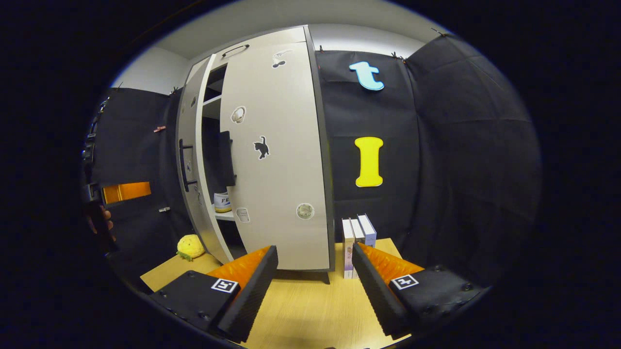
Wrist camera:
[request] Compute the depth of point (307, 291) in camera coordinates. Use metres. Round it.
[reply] 0.42 metres
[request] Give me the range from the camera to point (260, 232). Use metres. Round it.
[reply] 0.39 metres
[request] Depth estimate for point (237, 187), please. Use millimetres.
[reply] 365 millimetres
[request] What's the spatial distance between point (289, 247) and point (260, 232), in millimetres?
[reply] 96 millimetres
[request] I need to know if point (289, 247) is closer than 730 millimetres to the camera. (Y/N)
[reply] Y
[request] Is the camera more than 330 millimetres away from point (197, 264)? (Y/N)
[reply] Y
